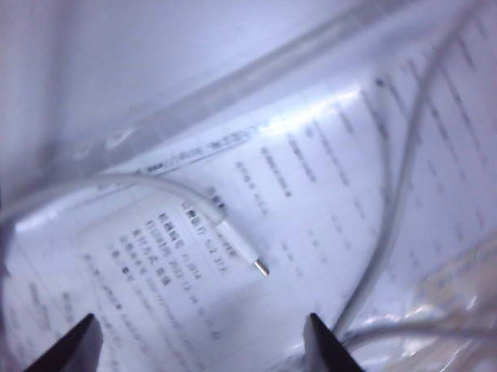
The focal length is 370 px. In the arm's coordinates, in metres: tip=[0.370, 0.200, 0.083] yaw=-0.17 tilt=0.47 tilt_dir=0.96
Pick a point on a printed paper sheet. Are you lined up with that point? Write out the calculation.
Printed paper sheet: pixel (315, 224)
Going straight down, the gripper lands at: (190, 258)
Gap right in the picture ≈ 0.047 m
Gap up in the picture ≈ 0.012 m
Picture right, in the arm's axes = (cos(yaw), sin(yaw)) = (cos(-0.17), sin(-0.17)) = (0.986, -0.169)
Picture up, in the arm's axes = (-sin(yaw), cos(yaw)) = (0.169, 0.986)
Move = gap right × picture right + gap up × picture up = 0.047 × (0.986, -0.169) + 0.012 × (0.169, 0.986) = (0.048, 0.004) m
New position = tip + move = (0.370, 0.200) + (0.048, 0.004) = (0.418, 0.204) m
Distance to move = √(0.048² + 0.004²) = 0.048 m
Lined up (within 0.02 m)? 0.048 ≥ 0.02, so no
